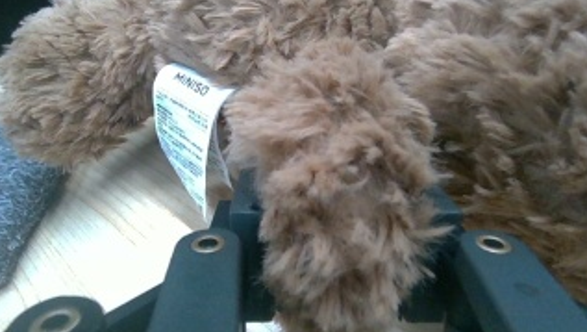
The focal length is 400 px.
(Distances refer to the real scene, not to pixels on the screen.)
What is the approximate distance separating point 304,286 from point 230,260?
0.049ft

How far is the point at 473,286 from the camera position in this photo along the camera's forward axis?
0.207 feet

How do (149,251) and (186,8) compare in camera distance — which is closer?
(186,8)

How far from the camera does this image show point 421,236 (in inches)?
2.84

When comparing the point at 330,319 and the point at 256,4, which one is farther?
the point at 256,4

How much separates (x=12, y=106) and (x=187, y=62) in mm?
85

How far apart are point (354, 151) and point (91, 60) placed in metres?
0.152

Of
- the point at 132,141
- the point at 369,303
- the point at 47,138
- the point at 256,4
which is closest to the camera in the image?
the point at 369,303

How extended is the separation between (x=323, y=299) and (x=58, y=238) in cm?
18.2

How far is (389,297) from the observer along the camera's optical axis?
69mm

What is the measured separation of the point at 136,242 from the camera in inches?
7.46

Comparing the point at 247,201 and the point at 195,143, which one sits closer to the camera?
the point at 247,201

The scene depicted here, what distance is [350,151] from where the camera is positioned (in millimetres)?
71

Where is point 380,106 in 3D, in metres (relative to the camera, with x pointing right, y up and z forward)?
(0.016, 0.011, 0.076)

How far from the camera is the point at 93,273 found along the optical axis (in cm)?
18.1

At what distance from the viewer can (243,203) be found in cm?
7.9

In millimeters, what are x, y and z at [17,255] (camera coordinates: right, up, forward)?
(-136, -44, 198)

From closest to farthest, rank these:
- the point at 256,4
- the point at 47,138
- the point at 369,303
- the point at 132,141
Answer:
the point at 369,303 → the point at 256,4 → the point at 47,138 → the point at 132,141

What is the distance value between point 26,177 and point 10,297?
0.070 metres

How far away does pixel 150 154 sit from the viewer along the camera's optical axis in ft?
0.778

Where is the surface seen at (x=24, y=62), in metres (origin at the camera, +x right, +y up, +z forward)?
(-0.117, 0.045, 0.173)

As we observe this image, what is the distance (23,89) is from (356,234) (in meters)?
0.171

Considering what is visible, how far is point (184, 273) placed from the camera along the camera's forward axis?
2.36 inches
